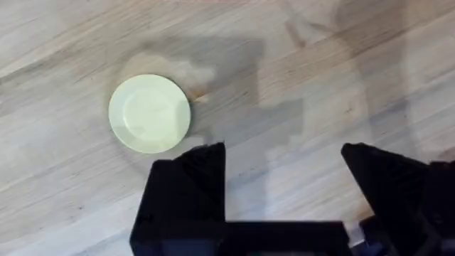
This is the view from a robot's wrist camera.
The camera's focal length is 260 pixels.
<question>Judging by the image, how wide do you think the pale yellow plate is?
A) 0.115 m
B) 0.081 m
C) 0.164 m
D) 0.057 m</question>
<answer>A</answer>
